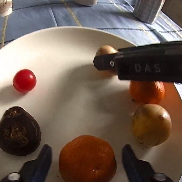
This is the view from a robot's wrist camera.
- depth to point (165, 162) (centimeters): 13.3
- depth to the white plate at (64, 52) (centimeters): 21.6
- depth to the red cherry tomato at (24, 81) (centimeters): 15.1
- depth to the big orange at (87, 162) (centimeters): 9.5
